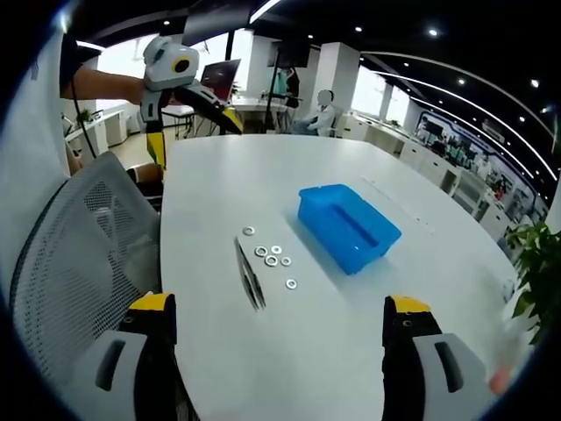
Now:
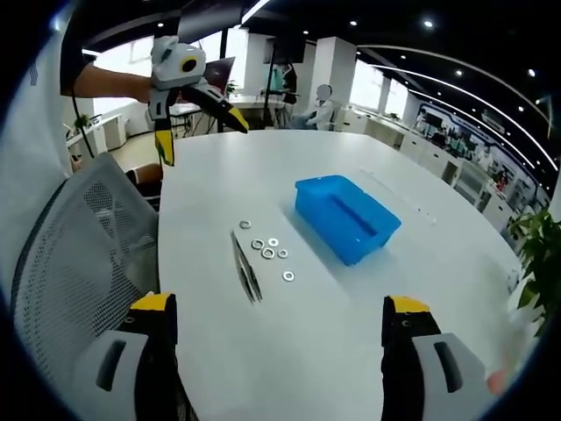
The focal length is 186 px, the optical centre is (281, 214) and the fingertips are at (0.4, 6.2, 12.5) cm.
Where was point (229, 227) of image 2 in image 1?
[232, 233]
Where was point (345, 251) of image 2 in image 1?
[346, 260]
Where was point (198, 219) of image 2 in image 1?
[200, 223]
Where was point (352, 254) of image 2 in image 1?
[353, 263]
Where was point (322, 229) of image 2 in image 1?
[324, 238]
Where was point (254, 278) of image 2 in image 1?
[258, 286]
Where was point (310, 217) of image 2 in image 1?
[312, 226]
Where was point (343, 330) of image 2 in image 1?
[343, 337]
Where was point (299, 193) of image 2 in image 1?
[302, 201]
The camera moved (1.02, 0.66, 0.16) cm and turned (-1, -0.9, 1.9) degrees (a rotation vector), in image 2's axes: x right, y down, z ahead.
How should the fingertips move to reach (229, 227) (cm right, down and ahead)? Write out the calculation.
In image 1: (232, 233)
Lens distortion: small
Corrected for the turn = (232, 233) rotated by (1, 0.9, -1.9) degrees = (236, 231)
Parallax in x = 236 - 229 = 7 px, too small to triangulate
Estimated depth ≈ 29.1 cm
Right of the camera ≈ -8.5 cm
Down from the camera ≈ 2.1 cm
Offset = (right, down, depth) - fingertips = (-8.5, 2.1, 29.1) - (0.4, 6.2, 12.5) = (-8.9, -4.1, 16.6) cm
Between the fingers? no
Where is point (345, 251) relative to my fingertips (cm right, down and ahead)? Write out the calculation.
In image 1: (346, 260)
Lens distortion: small
Corrected for the turn = (346, 260) rotated by (1, 0.9, -1.9) degrees = (350, 255)
Parallax in x = 350 - 345 = 5 px, too small to triangulate
Estimated depth ≈ 25.1 cm
Right of the camera ≈ 9.2 cm
Down from the camera ≈ 5.2 cm
Offset = (right, down, depth) - fingertips = (9.2, 5.2, 25.1) - (0.4, 6.2, 12.5) = (8.8, -1.0, 12.6) cm
Between the fingers? no
